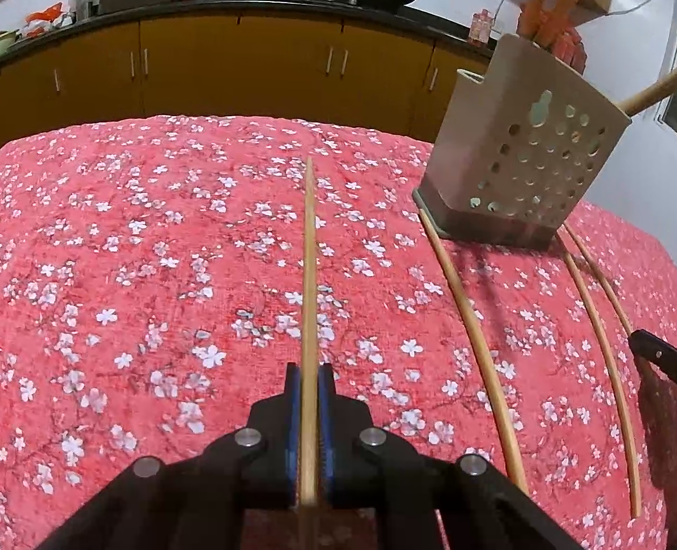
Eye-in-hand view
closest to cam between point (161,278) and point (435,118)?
Closer: point (161,278)
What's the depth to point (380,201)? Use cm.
Looks like 23.1 centimeters.
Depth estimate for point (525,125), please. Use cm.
15.4 centimeters or so.
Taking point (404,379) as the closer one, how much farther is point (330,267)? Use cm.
Point (330,267) sits 3.7 centimeters further back.
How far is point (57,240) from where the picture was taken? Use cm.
Estimated at 14.6 centimeters.
